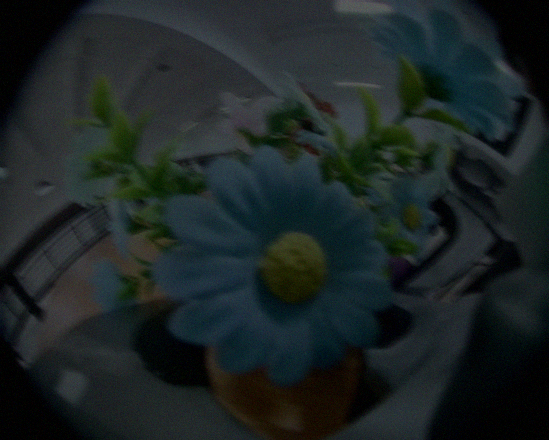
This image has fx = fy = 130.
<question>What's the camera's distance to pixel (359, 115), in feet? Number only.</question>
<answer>10.1</answer>
